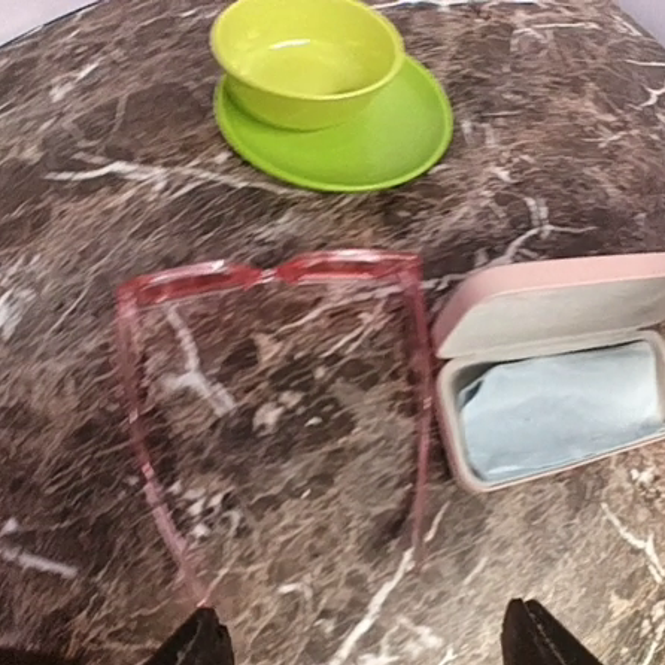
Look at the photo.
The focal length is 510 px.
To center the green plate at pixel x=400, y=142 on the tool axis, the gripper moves 2 cm right and 9 cm up.
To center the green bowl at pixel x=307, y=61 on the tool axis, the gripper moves 4 cm left and 15 cm up.
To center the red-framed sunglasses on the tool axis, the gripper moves 1 cm left and 2 cm up.
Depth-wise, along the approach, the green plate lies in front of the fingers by 27 cm.
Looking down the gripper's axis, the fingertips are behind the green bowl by 30 cm.
